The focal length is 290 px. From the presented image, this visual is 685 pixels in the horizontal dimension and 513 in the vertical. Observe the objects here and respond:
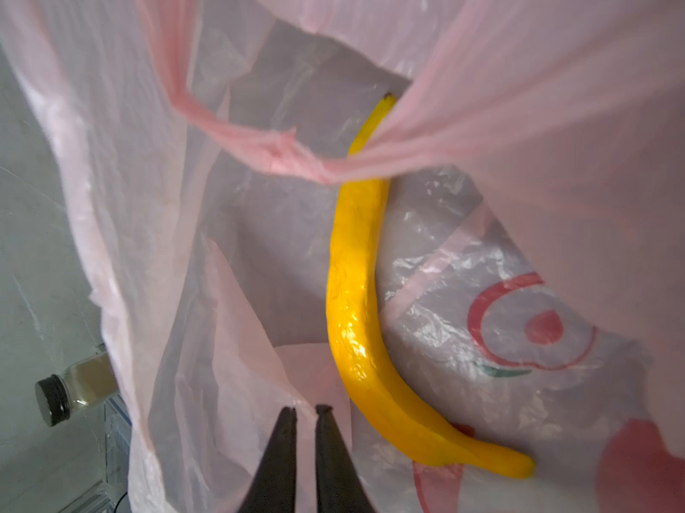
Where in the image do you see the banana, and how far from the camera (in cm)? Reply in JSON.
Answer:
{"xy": [350, 284], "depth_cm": 16.1}

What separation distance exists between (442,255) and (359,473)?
0.464 ft

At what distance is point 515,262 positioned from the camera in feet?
0.463

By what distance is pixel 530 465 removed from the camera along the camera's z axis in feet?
0.470

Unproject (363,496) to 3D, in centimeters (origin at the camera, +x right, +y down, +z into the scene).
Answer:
(0.4, 5.0, 6.5)

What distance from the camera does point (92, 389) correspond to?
0.838ft

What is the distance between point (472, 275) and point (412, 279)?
2.9 centimetres

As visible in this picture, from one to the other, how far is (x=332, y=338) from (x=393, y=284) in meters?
0.046

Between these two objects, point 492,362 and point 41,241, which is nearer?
point 492,362

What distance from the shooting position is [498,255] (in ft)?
0.472

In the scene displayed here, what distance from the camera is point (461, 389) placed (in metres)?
0.162

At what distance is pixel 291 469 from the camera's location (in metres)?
0.073

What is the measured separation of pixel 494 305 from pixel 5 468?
63.8 cm

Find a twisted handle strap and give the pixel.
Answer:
[268, 151]

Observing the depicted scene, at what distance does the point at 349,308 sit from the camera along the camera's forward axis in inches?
6.33

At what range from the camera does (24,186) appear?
28.3 cm

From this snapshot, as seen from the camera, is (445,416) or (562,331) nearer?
(562,331)

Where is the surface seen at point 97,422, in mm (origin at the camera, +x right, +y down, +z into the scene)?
(-423, 269, 446)
